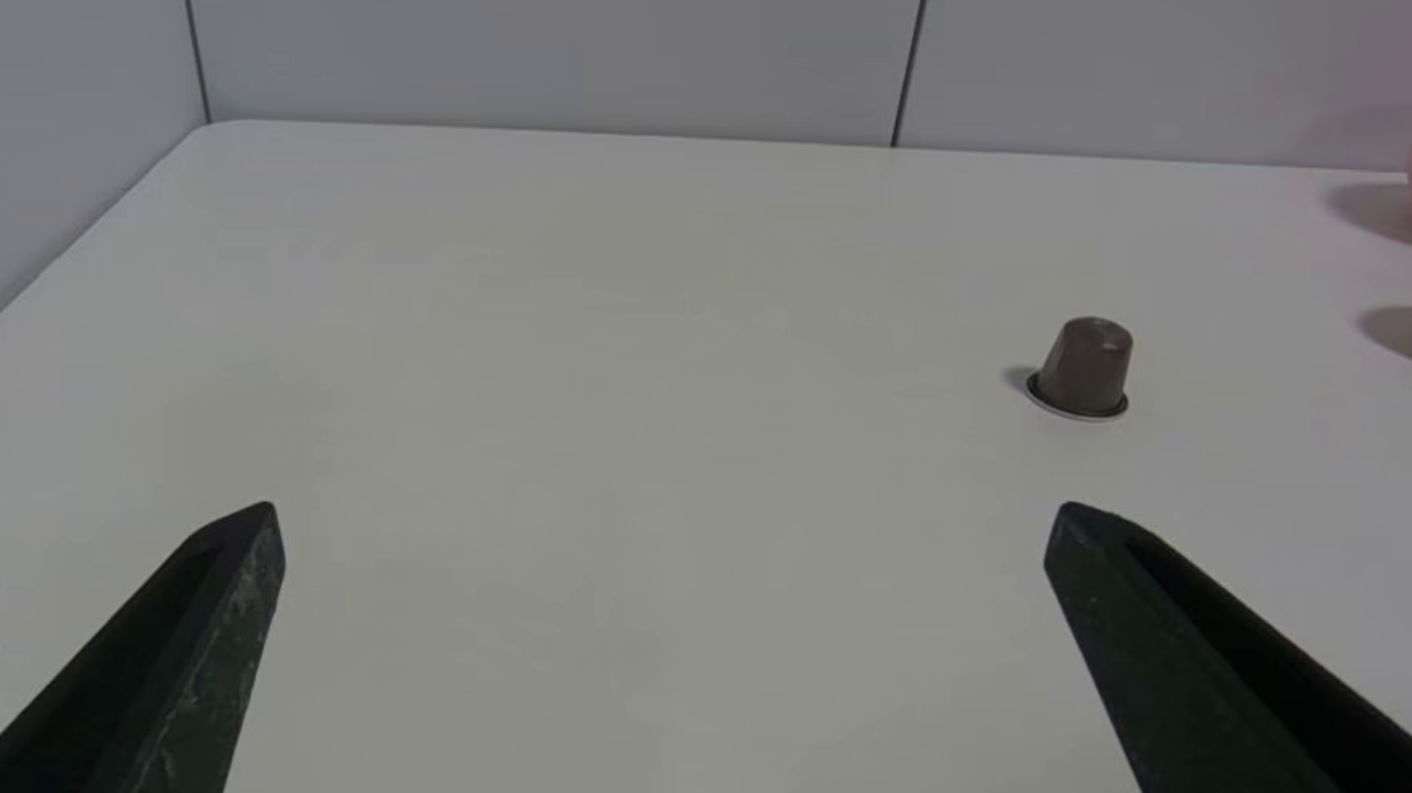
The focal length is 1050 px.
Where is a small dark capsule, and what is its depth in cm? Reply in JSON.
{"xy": [1082, 370], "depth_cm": 37.6}
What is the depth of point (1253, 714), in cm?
9.0
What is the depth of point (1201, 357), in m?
0.420
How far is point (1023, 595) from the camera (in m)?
0.312
